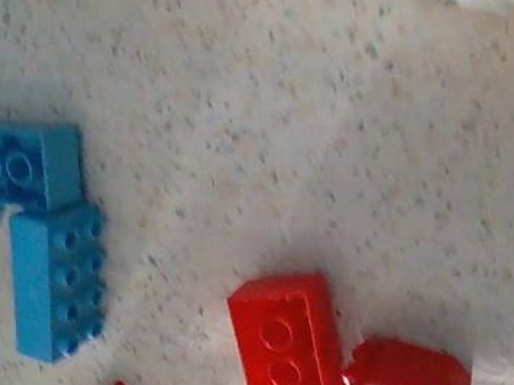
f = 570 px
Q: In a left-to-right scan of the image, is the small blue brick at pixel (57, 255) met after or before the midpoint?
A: Before.
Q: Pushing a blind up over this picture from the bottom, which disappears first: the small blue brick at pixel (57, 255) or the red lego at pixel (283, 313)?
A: The red lego.
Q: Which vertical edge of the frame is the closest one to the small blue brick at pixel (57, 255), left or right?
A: Left.
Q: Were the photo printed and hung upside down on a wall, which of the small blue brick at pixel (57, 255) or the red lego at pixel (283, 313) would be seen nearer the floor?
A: The small blue brick.
